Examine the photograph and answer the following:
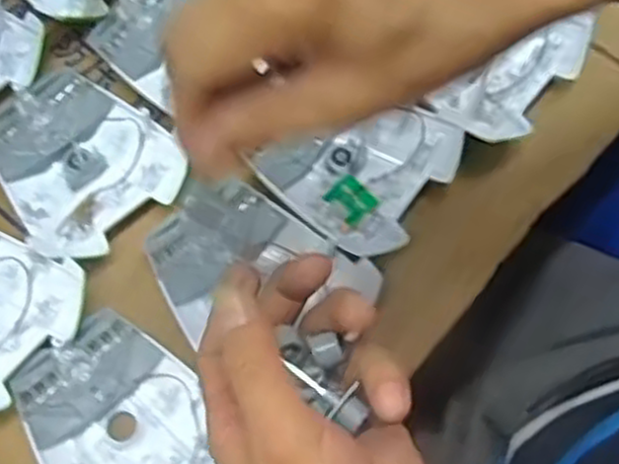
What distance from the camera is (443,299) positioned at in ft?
1.39

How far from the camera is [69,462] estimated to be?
349 millimetres

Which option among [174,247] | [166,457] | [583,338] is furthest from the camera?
[583,338]

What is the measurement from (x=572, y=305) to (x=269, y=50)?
379 millimetres

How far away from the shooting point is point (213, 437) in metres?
0.30

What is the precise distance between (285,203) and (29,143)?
0.15 metres

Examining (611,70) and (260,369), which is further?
(611,70)

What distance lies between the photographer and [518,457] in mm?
486

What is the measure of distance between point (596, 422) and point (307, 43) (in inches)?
13.41

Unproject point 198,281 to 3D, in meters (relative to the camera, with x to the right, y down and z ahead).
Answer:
(-0.059, 0.027, 0.393)

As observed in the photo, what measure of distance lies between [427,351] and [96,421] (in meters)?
0.18

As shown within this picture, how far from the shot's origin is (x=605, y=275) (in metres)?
0.57

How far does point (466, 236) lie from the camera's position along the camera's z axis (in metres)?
0.44

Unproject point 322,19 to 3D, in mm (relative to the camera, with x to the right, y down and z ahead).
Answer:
(3, -65, 243)

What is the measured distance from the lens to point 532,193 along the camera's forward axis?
1.494 feet

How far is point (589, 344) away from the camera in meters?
0.55

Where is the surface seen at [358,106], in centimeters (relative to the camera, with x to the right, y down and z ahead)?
(1.6, -4.3, 26.8)

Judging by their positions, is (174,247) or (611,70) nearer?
(174,247)

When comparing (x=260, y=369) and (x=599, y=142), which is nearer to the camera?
(x=260, y=369)

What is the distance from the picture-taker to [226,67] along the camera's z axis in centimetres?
25.9

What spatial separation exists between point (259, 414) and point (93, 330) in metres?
0.14

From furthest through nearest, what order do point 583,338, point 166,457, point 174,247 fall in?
point 583,338, point 174,247, point 166,457

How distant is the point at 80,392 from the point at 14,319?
54mm
